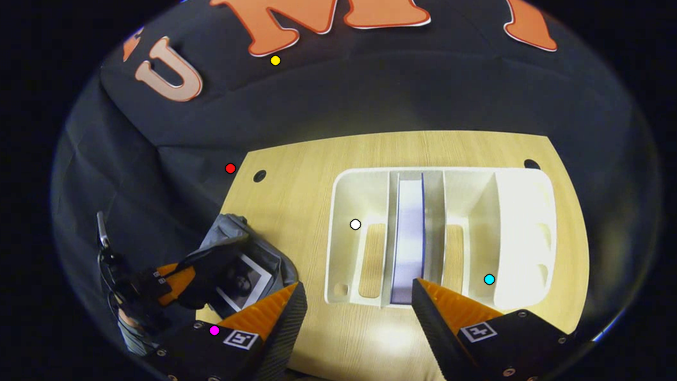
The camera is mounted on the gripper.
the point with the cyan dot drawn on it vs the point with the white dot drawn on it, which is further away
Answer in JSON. {"value": "point with the white dot drawn on it"}
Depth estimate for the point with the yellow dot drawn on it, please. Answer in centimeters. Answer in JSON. {"value_cm": 35.7}
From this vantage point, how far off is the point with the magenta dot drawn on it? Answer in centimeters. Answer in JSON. {"value_cm": 6.2}
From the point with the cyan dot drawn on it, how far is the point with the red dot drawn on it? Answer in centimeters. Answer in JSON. {"value_cm": 96.8}
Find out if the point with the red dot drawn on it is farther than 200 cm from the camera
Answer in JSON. {"value": false}
